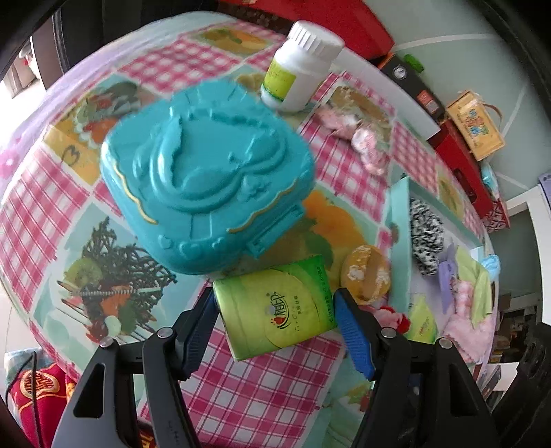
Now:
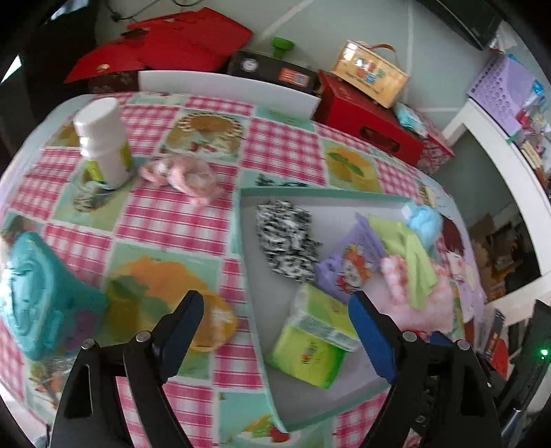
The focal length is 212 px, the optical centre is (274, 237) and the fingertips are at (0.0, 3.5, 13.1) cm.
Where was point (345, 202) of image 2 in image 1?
[449, 225]
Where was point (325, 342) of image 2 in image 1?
[434, 321]
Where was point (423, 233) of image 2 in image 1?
[490, 274]
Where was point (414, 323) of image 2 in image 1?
[468, 337]
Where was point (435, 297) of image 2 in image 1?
[481, 326]
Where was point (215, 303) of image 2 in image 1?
[381, 264]
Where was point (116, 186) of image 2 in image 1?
[287, 110]
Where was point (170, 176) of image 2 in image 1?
[355, 135]
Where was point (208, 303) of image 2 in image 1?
[377, 262]
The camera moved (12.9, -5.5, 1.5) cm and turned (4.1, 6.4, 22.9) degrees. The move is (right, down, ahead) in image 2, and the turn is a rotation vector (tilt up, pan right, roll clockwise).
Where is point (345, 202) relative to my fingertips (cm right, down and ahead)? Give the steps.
Same point in image 1: (449, 225)
Lens distortion: too large to triangulate
Estimated depth ≈ 27.0 cm
Right of the camera ≈ 9.5 cm
Down from the camera ≈ -4.7 cm
Offset = (right, down, depth) - fingertips = (9.5, -4.7, 27.0) - (0.0, 3.5, 13.1) = (9.5, -8.2, 13.9) cm
Between the fingers? no
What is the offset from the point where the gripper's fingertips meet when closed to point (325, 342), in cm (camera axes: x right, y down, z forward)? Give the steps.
Same point in image 1: (434, 321)
Lens distortion: too large to triangulate
Estimated depth ≈ 16.2 cm
Right of the camera ≈ 4.4 cm
Down from the camera ≈ 9.0 cm
Offset = (right, down, depth) - fingertips = (4.4, 9.0, 16.2) - (0.0, 3.5, 13.1) = (4.4, 5.5, 3.1) cm
Between the fingers? no
